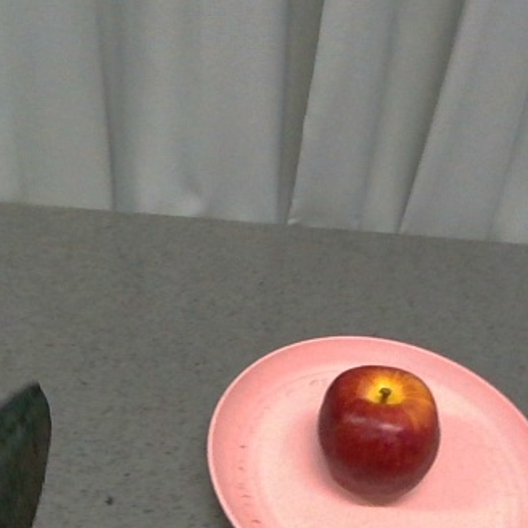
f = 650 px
Q1. The apple doesn't move. Which way, right or left, does the plate at pixel (284,503) need to travel in the image to reach it?
A1. Right

Q2. Would a 400mm advance along the gripper axis move the fingertips beyond the level of the apple? True or false?
A2. True

